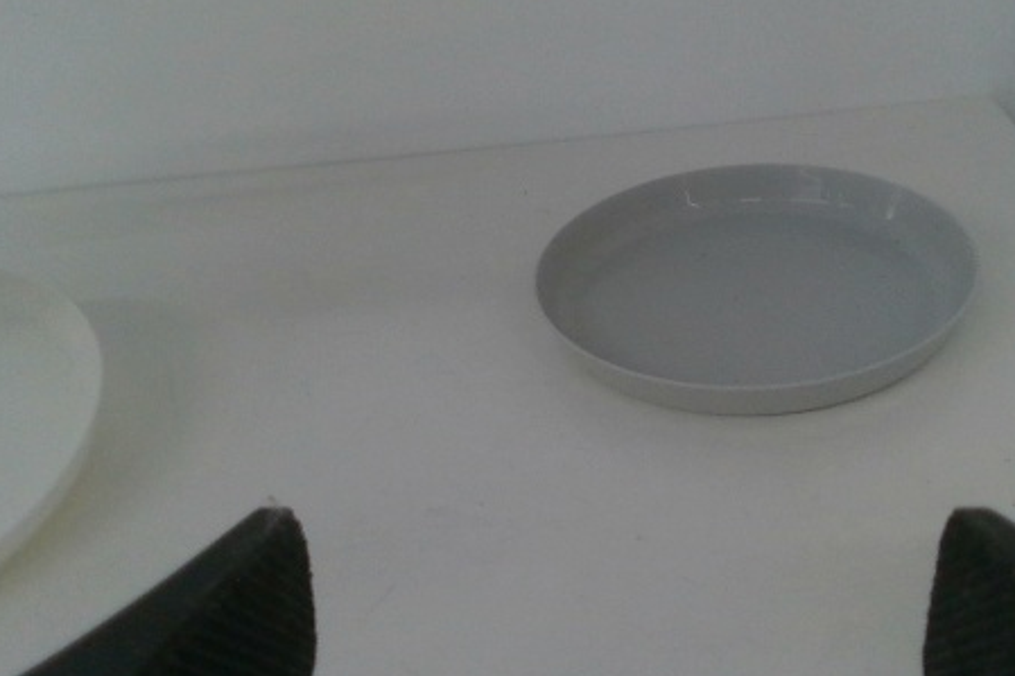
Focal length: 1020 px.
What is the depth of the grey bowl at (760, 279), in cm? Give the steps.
Physical size ≈ 17.7 cm
Edge pixels: (536, 290), (973, 290)
Size in pixels = 973 - 536 = 437 px
Depth = focal length × physical size / size in pixels = 1020 × 17.7 / 437 = 41.3 cm
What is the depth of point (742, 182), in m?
0.511
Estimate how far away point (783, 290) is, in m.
0.447
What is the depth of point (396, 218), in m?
0.554
